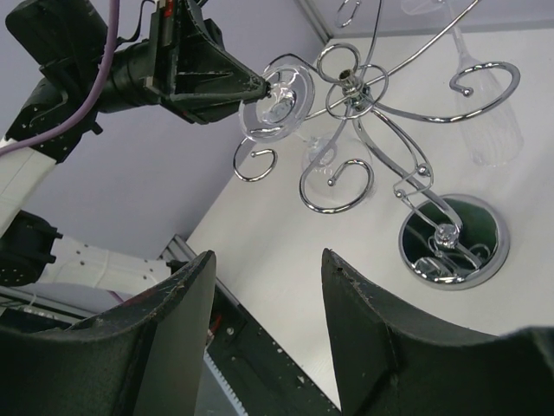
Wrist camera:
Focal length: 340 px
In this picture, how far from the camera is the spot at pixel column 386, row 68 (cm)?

76.2 centimetres

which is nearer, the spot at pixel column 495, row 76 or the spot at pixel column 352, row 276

the spot at pixel column 352, row 276

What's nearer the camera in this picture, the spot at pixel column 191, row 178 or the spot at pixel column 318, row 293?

the spot at pixel column 318, row 293

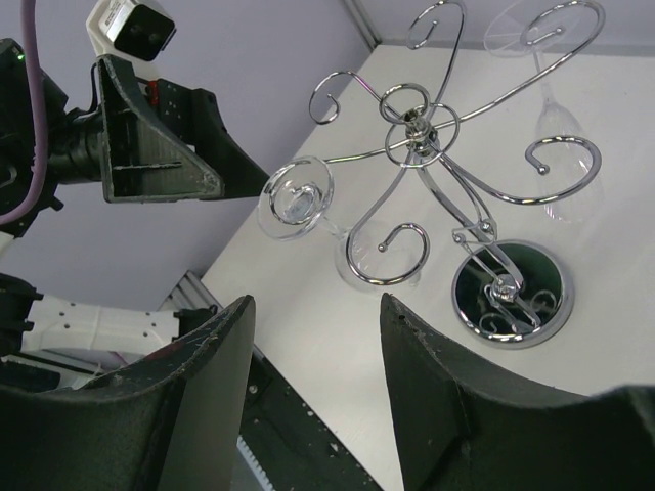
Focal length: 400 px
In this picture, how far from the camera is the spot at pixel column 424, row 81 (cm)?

81.2 centimetres

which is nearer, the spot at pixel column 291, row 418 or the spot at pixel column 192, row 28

the spot at pixel column 291, row 418

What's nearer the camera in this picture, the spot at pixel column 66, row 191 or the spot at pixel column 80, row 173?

the spot at pixel column 80, row 173

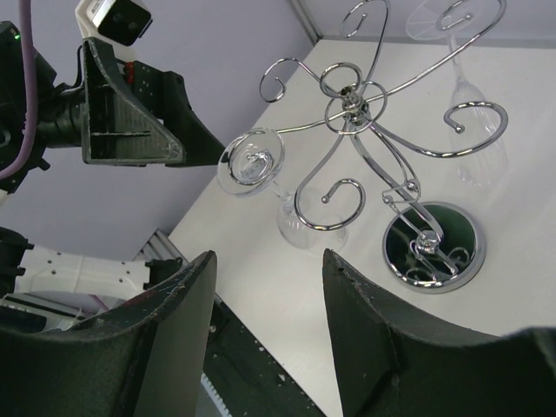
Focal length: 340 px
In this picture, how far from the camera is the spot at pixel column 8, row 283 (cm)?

49.2 centimetres

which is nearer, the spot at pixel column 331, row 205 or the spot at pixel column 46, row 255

the spot at pixel column 46, row 255

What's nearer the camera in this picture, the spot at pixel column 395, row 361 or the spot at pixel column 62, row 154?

the spot at pixel column 395, row 361

